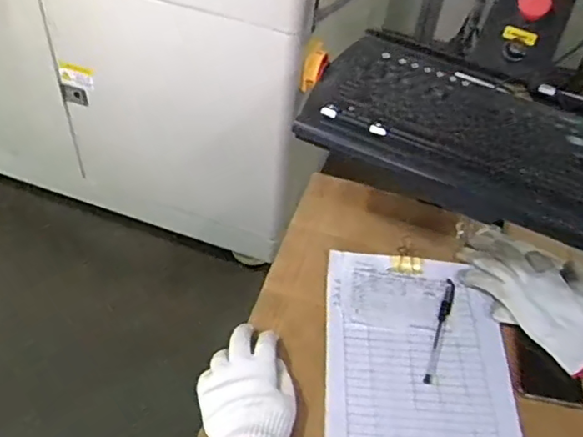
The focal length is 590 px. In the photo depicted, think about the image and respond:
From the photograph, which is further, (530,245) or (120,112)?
(120,112)

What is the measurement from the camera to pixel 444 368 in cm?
68.3

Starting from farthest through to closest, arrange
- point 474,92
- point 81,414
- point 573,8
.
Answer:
1. point 81,414
2. point 573,8
3. point 474,92

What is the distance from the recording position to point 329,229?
2.665ft

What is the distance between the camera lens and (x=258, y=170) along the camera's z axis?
124.2 centimetres

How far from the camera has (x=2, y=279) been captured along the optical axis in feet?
4.842

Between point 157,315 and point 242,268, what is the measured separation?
0.890 ft

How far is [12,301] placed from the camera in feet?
4.861

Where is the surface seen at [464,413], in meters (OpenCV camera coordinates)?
(0.190, 0.213, 0.649)

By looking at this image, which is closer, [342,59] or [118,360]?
[342,59]

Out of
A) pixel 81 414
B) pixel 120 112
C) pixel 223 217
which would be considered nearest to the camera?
pixel 120 112

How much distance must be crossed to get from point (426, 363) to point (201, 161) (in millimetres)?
737

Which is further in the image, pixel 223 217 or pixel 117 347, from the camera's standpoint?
pixel 117 347

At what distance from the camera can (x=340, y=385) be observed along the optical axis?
0.660 m

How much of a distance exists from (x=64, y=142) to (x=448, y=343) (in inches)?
38.28

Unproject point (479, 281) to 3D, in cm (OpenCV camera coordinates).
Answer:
(23.5, 7.9, 74.2)

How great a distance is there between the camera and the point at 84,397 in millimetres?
1495

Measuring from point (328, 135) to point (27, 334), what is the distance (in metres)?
1.157

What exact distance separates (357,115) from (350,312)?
0.777 ft

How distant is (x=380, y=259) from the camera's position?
0.765 meters

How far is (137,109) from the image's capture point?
1194mm

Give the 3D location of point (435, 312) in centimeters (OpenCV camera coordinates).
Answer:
(17.7, 11.5, 72.6)

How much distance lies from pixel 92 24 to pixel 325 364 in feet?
2.500
